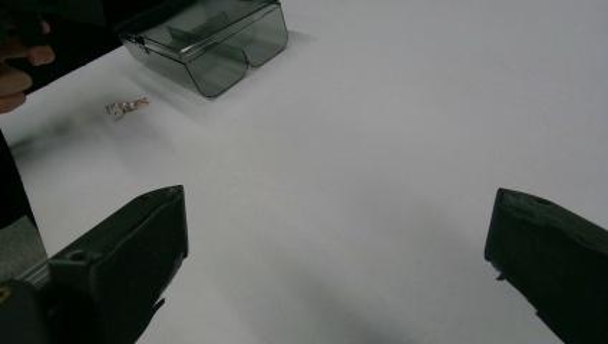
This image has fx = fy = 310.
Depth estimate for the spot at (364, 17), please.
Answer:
The camera is 351 mm from the spot at (364, 17).
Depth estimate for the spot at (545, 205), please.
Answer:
The camera is 71 mm from the spot at (545, 205).
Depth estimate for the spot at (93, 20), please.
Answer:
The camera is 282 mm from the spot at (93, 20).
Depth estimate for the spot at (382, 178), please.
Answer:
The camera is 198 mm from the spot at (382, 178).
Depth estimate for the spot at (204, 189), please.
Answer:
The camera is 232 mm from the spot at (204, 189).
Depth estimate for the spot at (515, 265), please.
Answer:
The camera is 73 mm from the spot at (515, 265).
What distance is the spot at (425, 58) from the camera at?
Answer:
About 272 mm.
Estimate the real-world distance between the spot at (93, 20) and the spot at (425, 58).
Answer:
Just about 300 mm.
